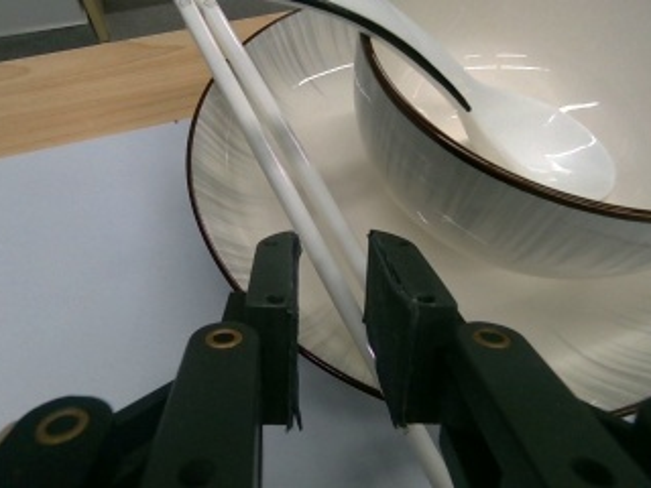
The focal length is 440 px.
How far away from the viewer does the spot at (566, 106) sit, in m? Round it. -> 0.16
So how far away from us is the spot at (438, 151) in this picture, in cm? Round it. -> 9
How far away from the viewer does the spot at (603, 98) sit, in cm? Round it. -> 15
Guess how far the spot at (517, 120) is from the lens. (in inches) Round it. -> 6
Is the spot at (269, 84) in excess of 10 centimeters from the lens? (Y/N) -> Y
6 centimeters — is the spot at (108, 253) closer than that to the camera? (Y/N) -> N
